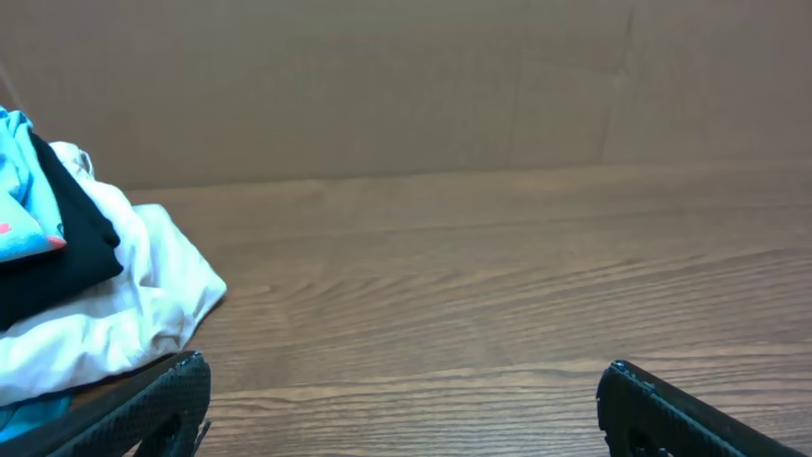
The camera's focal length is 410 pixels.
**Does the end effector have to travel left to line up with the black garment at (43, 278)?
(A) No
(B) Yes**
(B) Yes

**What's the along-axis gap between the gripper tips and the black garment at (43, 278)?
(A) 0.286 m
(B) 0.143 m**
(B) 0.143 m

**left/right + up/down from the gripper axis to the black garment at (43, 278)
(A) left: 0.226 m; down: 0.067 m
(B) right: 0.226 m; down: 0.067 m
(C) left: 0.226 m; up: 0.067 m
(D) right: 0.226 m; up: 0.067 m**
(A) left: 0.226 m; down: 0.067 m

